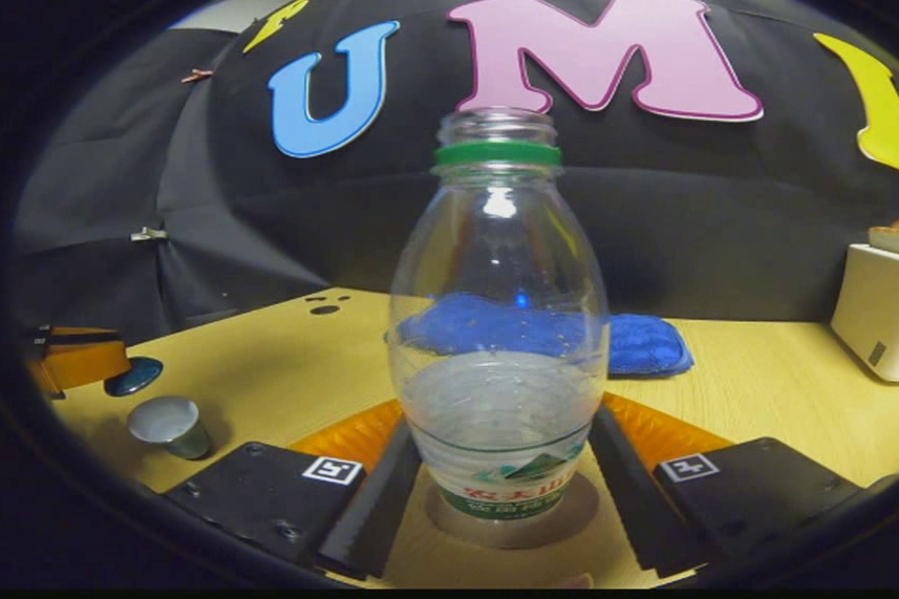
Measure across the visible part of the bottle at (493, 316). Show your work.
Actual span ≈ 6.4 cm
Opposite edges: (390, 312), (608, 322)
Span in the image = √((608 - 390)² + (322 - 312)²) = 218 px
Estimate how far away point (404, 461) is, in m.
0.100
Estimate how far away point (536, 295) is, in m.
0.088
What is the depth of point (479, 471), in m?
0.098
